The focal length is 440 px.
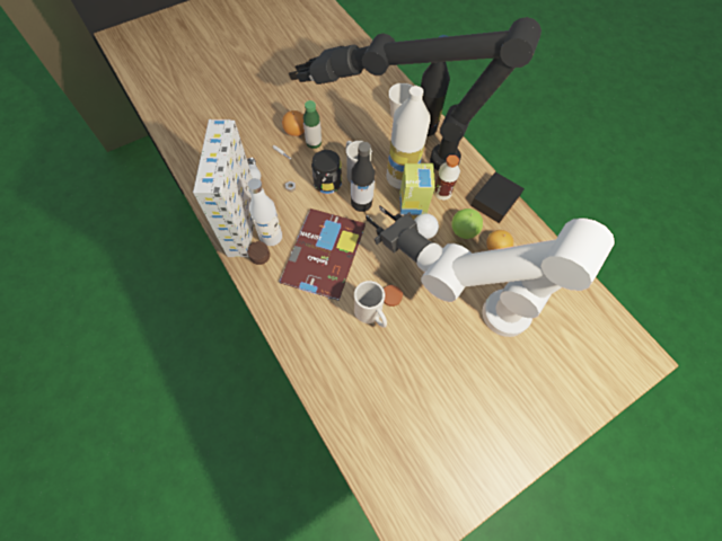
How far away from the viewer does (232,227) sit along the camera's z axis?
40.31 inches

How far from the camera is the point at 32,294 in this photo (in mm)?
2088

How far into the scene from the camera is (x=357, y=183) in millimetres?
1118

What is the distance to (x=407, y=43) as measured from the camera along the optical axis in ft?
3.372

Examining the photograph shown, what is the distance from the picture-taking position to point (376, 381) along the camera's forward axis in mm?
1030

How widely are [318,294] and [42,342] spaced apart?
1.605m

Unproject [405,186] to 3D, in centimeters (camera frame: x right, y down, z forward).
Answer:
(11.3, -21.3, 112.7)

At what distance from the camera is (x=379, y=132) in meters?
1.357

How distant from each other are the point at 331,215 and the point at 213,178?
368 mm

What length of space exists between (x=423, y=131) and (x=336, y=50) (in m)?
0.314

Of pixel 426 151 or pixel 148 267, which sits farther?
pixel 148 267

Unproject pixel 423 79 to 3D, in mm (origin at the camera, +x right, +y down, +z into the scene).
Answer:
(168, -514, 1195)

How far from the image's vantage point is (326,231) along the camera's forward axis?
118.7cm

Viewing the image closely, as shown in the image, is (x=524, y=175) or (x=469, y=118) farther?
(x=524, y=175)

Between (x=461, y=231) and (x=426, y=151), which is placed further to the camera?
(x=426, y=151)

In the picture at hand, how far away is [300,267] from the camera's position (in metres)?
1.139

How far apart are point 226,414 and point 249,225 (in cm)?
105.9

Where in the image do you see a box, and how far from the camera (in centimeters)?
(226, 187), 93.8 centimeters

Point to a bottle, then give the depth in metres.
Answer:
(311, 125), 1.237 metres
